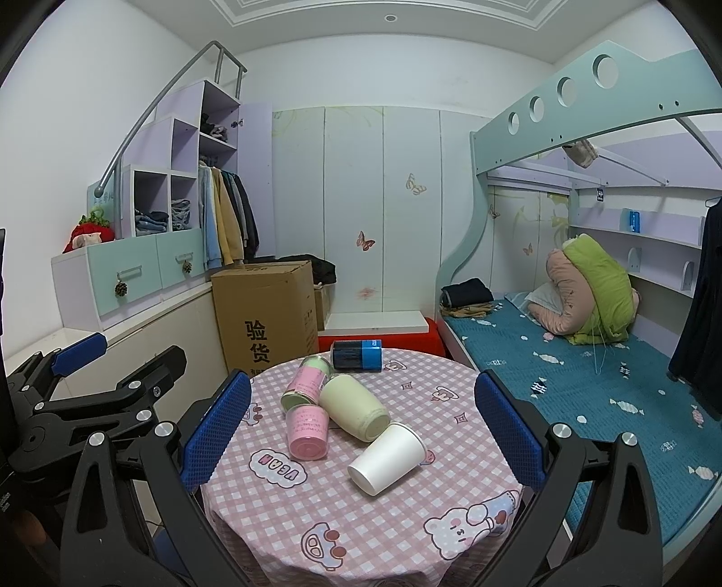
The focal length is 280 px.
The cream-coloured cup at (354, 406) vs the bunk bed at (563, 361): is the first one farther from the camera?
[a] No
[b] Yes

a

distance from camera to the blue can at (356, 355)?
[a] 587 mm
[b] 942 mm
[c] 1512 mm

a

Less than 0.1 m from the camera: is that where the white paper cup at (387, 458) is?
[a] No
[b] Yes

a

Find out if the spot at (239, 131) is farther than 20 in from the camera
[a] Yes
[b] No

a

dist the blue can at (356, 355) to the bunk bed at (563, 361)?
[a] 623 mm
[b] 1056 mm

b

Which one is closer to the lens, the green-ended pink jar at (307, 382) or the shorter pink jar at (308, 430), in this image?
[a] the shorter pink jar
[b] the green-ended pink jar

a

